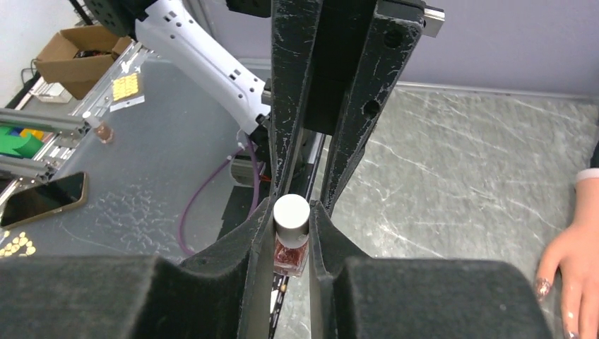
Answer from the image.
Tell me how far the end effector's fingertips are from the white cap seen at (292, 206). 20 millimetres
